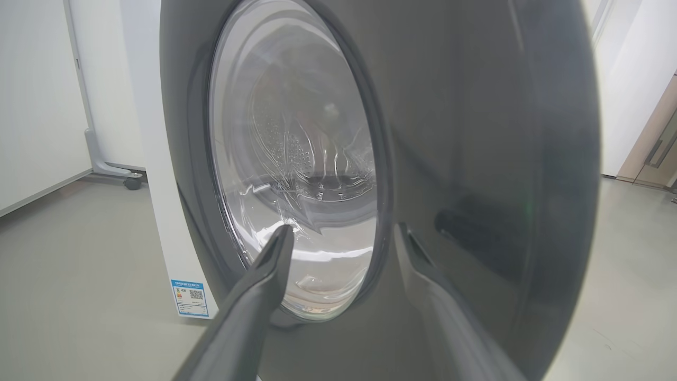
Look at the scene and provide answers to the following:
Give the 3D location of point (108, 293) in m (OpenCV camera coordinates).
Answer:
(-0.577, 0.218, 0.623)

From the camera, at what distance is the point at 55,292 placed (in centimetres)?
59.6

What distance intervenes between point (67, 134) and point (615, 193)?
392.3cm

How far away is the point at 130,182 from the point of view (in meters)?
1.081

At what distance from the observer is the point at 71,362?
1.547 ft

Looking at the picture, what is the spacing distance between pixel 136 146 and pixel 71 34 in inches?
16.79

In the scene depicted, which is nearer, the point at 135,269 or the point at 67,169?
the point at 135,269

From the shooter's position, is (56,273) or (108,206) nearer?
(56,273)

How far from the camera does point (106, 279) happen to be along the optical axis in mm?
660

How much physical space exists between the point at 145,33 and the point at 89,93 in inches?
37.48

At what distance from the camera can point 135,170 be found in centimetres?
110.3

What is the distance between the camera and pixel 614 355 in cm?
68.5

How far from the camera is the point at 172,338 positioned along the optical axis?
554mm

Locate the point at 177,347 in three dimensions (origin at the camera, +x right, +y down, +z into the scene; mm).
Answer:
(-342, 300, 537)

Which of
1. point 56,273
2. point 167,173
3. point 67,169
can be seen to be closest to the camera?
point 167,173

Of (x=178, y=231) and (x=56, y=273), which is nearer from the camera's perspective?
(x=178, y=231)

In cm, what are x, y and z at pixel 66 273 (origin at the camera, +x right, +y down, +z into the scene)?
(-72.6, 17.8, 65.2)

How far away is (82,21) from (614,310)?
2.112m

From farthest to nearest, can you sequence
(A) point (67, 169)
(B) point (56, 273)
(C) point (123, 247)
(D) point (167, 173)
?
(A) point (67, 169) > (C) point (123, 247) > (B) point (56, 273) > (D) point (167, 173)

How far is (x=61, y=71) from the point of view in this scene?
0.832 metres

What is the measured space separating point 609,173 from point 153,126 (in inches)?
160.22

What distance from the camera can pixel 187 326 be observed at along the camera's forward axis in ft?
1.914

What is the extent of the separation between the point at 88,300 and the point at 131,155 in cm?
69.4
